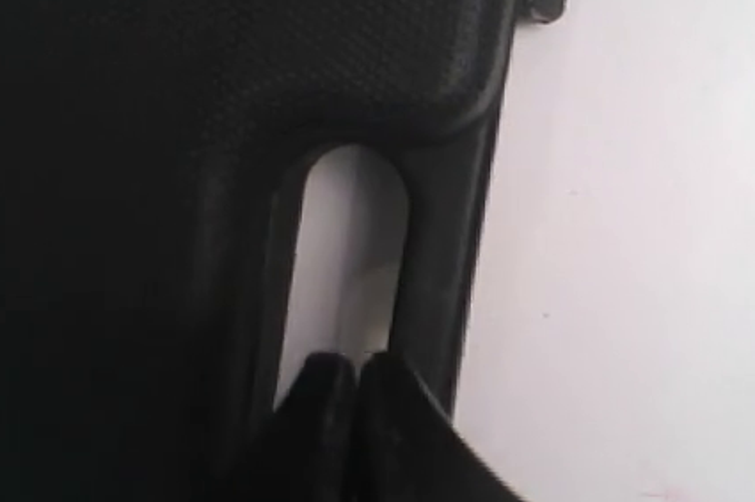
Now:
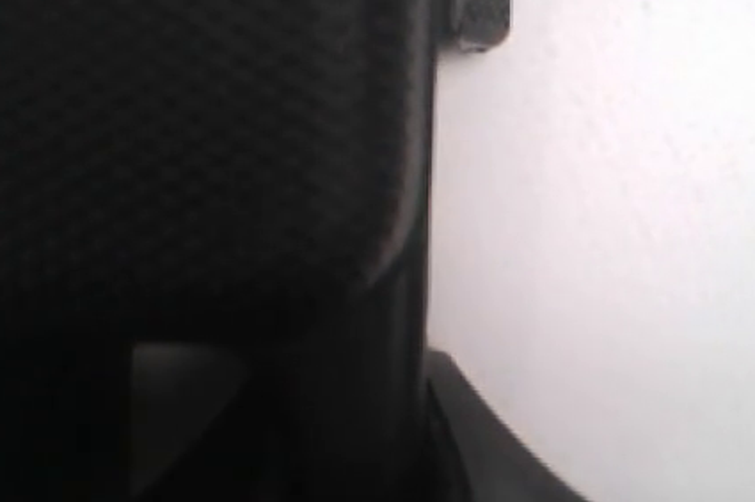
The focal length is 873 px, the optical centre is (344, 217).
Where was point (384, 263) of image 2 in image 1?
moved
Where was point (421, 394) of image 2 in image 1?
on the gripper
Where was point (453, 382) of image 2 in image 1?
on the gripper
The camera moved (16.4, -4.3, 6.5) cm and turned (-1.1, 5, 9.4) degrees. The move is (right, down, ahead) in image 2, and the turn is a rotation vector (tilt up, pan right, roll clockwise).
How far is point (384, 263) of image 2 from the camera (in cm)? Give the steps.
In image 1: it moved, so can't triangulate
Depth by eye ≈ 7.5 cm
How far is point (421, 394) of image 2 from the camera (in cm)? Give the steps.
In image 1: it moves with the camera, so can't triangulate
Depth by eye ≈ 9.7 cm
